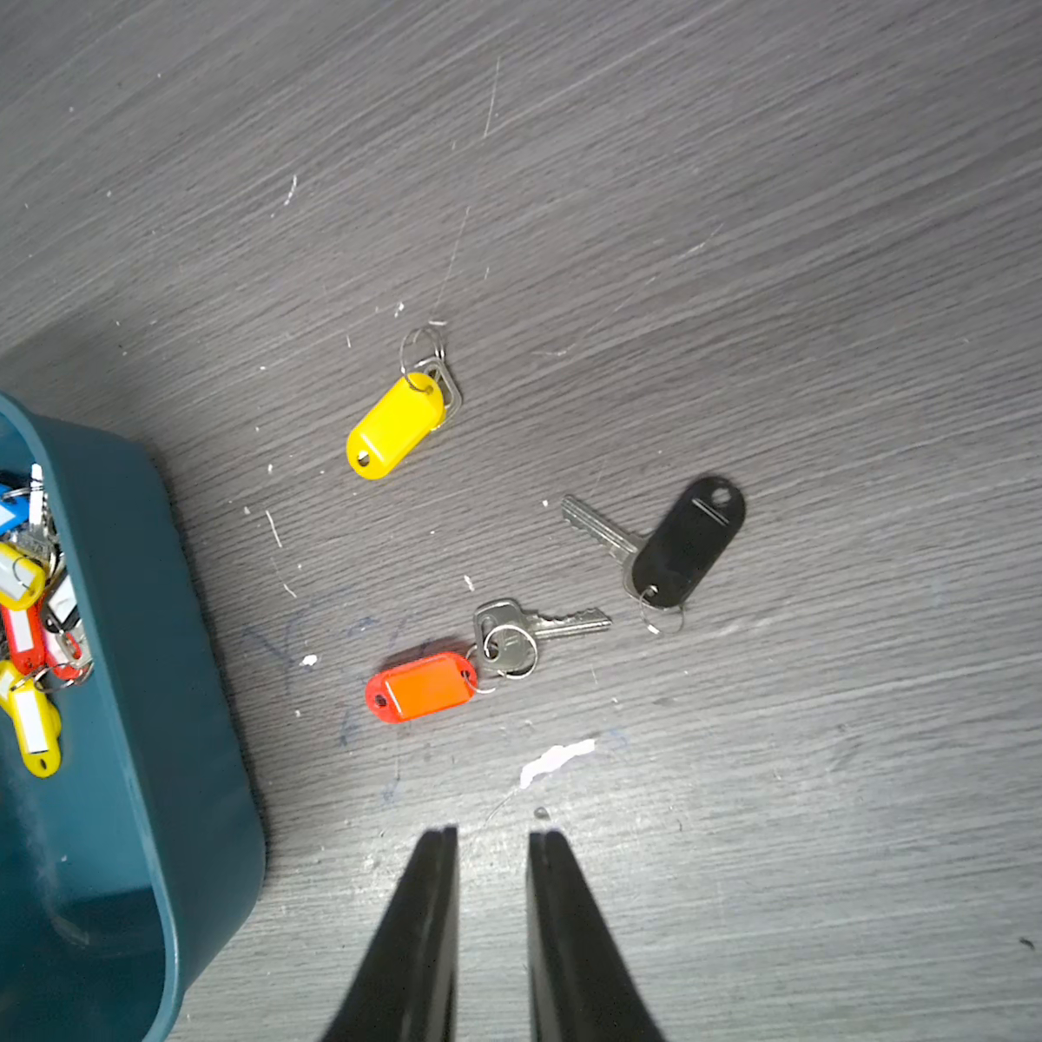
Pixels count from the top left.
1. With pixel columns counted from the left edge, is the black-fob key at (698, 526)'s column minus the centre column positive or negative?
positive
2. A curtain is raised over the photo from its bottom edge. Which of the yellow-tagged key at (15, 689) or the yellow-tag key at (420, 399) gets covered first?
the yellow-tagged key
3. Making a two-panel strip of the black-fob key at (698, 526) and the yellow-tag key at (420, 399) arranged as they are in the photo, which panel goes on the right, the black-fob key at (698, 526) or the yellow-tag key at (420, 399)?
the black-fob key
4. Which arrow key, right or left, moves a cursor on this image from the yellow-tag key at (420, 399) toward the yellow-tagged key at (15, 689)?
left
